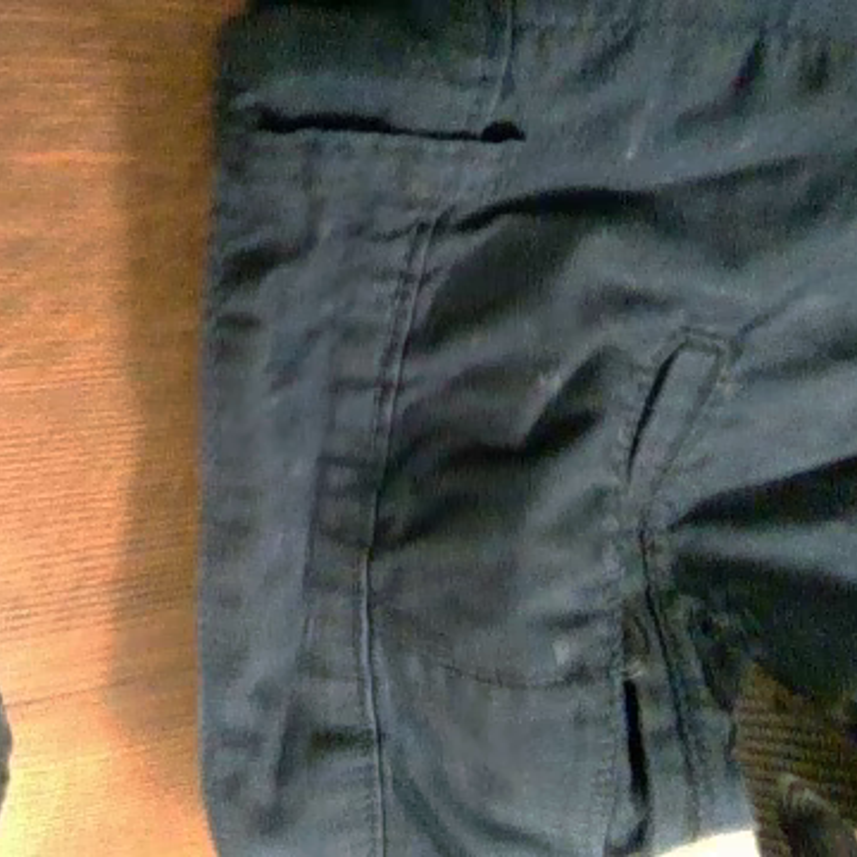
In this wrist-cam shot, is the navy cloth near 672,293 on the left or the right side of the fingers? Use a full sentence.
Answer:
Relative to my fingers, the navy cloth near 672,293 is on my right.
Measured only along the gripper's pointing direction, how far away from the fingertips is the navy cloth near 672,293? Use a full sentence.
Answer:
Measured along the approach axis, the fingertips are short of the navy cloth near 672,293 by 9.5 centimeters.
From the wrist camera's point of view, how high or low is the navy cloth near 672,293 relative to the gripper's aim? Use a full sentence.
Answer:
In the wrist view, the vertical jog that puts the tool tip in line with the navy cloth near 672,293 is 2.5 centimeters up.
